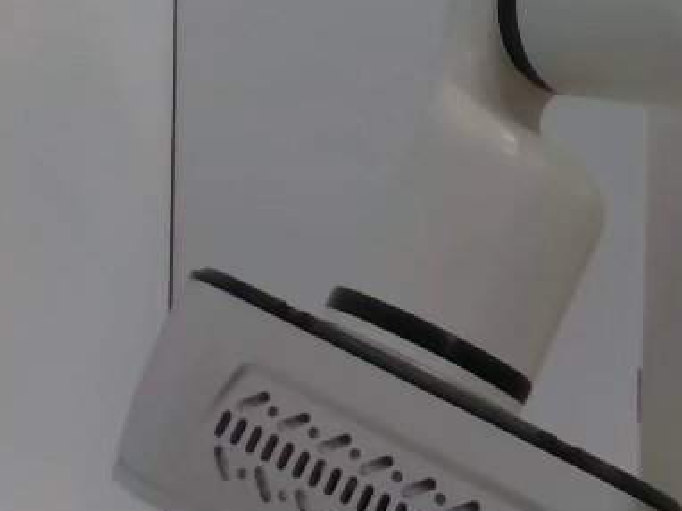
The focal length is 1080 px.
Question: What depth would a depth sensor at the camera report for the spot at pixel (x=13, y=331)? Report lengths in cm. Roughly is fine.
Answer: 72 centimetres

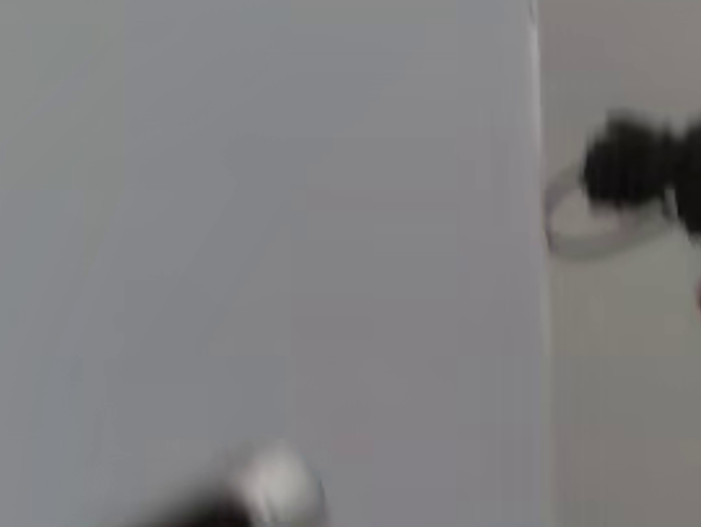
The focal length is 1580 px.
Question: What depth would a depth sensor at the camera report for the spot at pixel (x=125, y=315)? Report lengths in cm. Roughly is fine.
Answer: 91 centimetres

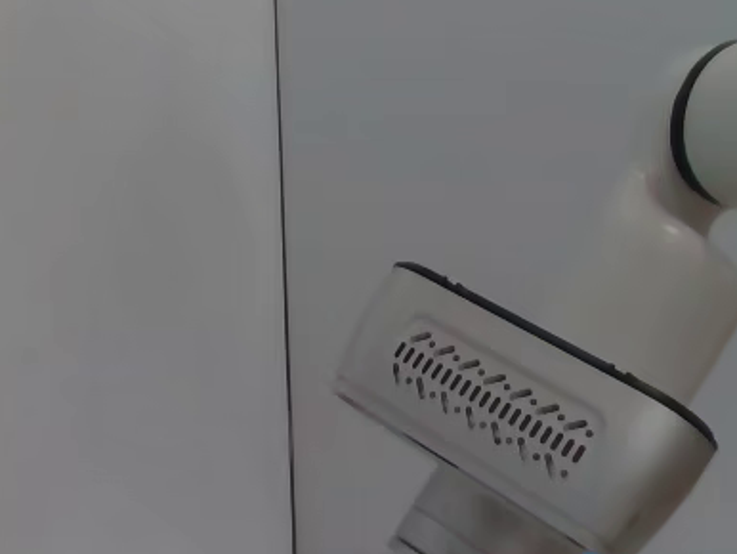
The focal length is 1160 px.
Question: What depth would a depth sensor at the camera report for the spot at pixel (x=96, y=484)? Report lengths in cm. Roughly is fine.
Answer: 74 centimetres

